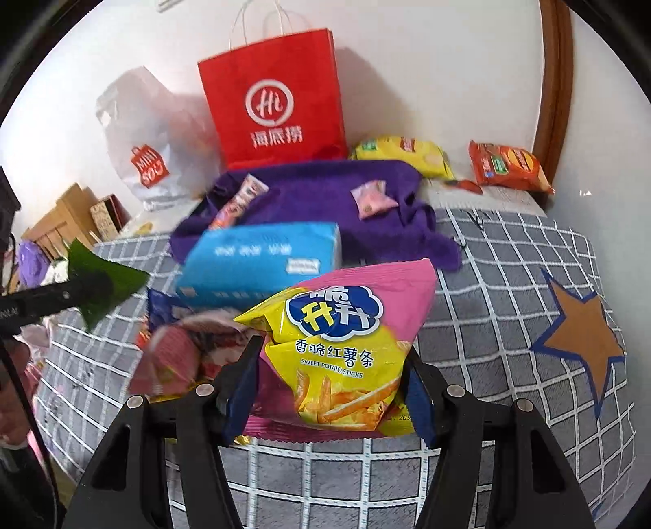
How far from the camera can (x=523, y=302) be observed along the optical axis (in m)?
0.213

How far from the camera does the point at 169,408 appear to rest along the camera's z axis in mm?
64

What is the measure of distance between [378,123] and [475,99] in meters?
0.225

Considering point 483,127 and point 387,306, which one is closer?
point 387,306

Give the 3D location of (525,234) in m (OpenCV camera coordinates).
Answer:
(0.288, -0.062, 0.284)

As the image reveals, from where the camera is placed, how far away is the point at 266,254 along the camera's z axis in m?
0.216

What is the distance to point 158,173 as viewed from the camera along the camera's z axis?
38.6 centimetres

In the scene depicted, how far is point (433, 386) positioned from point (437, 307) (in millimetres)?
167

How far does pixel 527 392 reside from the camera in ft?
0.490

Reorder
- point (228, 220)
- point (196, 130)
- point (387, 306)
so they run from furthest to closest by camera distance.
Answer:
1. point (196, 130)
2. point (228, 220)
3. point (387, 306)

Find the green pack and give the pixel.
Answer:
[106, 285]

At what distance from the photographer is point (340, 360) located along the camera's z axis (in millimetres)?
84

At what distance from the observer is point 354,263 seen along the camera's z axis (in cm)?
27.9

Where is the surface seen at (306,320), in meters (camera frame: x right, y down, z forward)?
(-0.009, 0.016, 0.092)

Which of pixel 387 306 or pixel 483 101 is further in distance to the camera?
pixel 483 101

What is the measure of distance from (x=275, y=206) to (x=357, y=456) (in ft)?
1.141

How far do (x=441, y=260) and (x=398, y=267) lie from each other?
0.543ft

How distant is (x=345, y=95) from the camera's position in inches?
15.73
